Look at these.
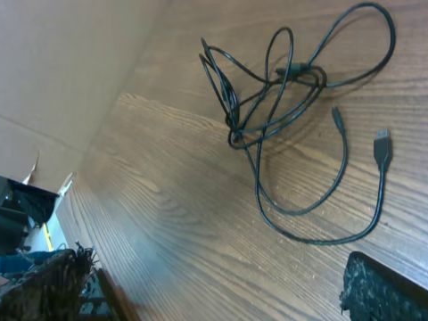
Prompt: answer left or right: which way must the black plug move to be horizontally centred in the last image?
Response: left

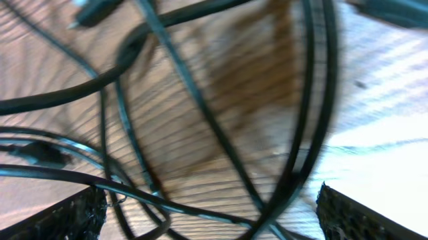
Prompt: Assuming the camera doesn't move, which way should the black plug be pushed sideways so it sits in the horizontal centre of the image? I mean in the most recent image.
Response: right

